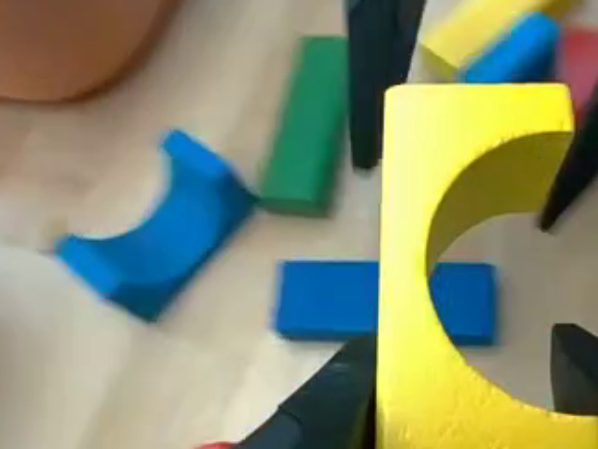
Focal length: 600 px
| depth at point x=406, y=315 | 0.081 m |
| range to point x=344, y=95 | 0.230 m |
| point x=148, y=346 camera range | 0.221 m |
| Euclidean distance point x=399, y=4 to point x=148, y=346 | 0.150 m |
| camera depth of point x=399, y=4 | 0.126 m |
| depth of point x=569, y=106 | 0.089 m |
| deeper of point x=268, y=167 and point x=453, y=217 | Point x=268, y=167 |
| distance from point x=453, y=217 to point x=268, y=167 | 0.131 m |
